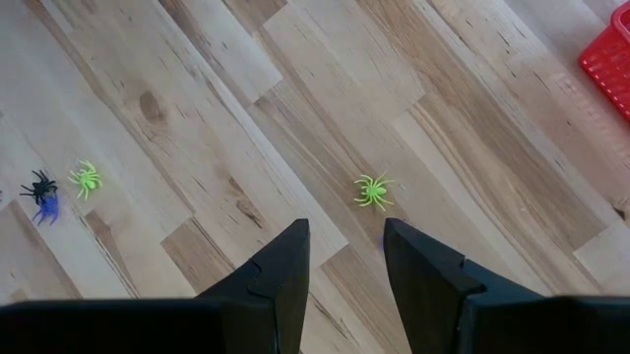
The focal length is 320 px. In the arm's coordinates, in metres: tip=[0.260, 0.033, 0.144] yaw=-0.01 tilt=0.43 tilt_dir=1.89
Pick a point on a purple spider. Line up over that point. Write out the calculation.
Purple spider: pixel (49, 206)
Spot straight below the gripper: (361, 208)
Gap right in the image ~ -0.286 m
Gap up in the image ~ -0.001 m
Image right, in the arm's axes = (cos(yaw), sin(yaw)) = (cos(-0.01), sin(-0.01)) = (1.000, -0.010)
Image up, in the arm's axes = (-sin(yaw), cos(yaw)) = (0.010, 1.000)
Move = gap right * image right + gap up * image up = -0.286 * (1.000, -0.010) + (-0.001) * (0.010, 1.000) = (-0.286, 0.002) m
Target = tip + move = (0.260, 0.033) + (-0.286, 0.002) = (-0.026, 0.035) m
Length of the move = sqrt((-0.286)**2 + 0.002**2) = 0.286 m
Lined up already (within 0.02 m)? 0.286 >= 0.02, so no
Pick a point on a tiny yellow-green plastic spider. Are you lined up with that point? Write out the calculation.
Tiny yellow-green plastic spider: pixel (86, 178)
Spot straight below the gripper: (361, 208)
Gap right in the image ~ -0.249 m
Gap up in the image ~ 0.026 m
Image right, in the arm's axes = (cos(yaw), sin(yaw)) = (cos(-0.01), sin(-0.01)) = (1.000, -0.010)
Image up, in the arm's axes = (-sin(yaw), cos(yaw)) = (0.010, 1.000)
Move = gap right * image right + gap up * image up = -0.249 * (1.000, -0.010) + 0.026 * (0.010, 1.000) = (-0.249, 0.028) m
Target = tip + move = (0.260, 0.033) + (-0.249, 0.028) = (0.011, 0.061) m
Length of the move = sqrt((-0.249)**2 + 0.028**2) = 0.251 m
Lined up (within 0.02 m)? 0.251 >= 0.02, so no
